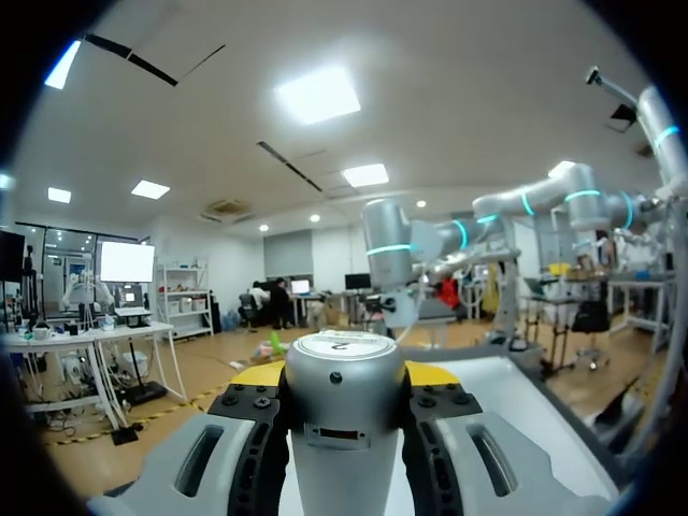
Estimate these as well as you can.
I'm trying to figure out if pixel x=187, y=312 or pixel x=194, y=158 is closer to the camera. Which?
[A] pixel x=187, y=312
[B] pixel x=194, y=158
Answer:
[B]
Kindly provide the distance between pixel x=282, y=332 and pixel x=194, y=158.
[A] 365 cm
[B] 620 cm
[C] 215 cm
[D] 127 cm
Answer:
[A]
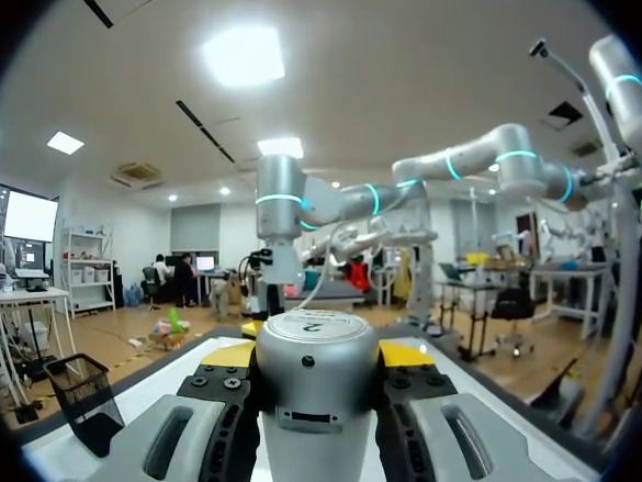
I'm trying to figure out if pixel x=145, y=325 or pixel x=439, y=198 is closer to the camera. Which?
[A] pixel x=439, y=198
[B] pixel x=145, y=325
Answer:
[B]
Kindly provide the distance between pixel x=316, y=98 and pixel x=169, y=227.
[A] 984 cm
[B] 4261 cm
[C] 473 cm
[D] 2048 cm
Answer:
[C]
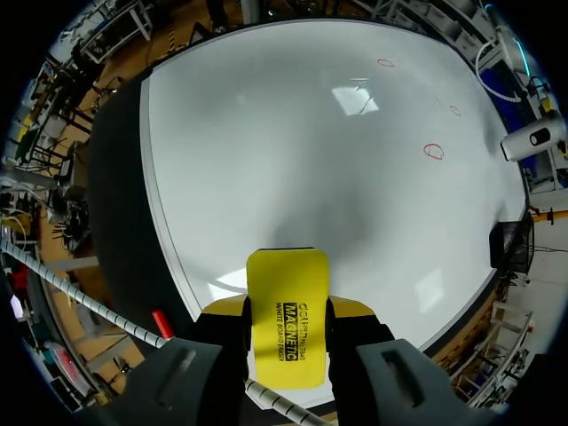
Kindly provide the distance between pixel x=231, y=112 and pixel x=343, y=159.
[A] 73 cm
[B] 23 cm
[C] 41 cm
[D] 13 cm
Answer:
[D]
